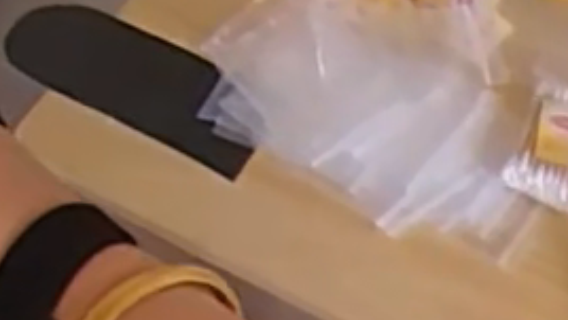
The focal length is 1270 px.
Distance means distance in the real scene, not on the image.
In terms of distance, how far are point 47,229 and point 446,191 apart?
34.4 centimetres

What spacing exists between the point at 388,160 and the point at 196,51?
134mm

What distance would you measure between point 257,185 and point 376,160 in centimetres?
6.5

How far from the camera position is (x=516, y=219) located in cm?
67.2

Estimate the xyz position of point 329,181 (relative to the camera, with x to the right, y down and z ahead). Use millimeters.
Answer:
(24, 11, 675)

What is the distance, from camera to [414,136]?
2.220 ft

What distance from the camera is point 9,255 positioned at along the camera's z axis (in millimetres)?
359

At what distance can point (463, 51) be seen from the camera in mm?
723

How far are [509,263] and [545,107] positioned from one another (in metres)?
0.09

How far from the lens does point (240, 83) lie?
27.96 inches

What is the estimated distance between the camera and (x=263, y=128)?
694 millimetres

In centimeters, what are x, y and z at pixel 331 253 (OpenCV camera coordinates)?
(2.5, 4.9, 66.5)

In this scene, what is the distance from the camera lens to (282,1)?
0.74m

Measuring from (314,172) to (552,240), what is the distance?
5.11 inches

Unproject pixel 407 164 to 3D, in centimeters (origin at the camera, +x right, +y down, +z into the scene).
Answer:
(6.6, 0.2, 67.1)

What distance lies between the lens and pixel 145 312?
13.46 inches

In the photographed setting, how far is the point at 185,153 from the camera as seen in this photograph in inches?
27.38
